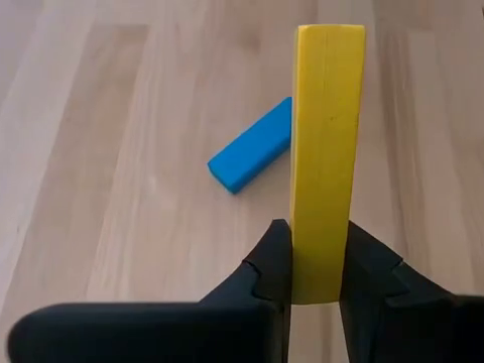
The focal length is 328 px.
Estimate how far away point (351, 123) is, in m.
0.075
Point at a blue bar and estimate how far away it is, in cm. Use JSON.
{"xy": [252, 159], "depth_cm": 21.2}
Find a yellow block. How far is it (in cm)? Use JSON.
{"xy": [329, 131], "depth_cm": 7.6}
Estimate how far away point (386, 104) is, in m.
0.247
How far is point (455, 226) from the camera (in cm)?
21.3
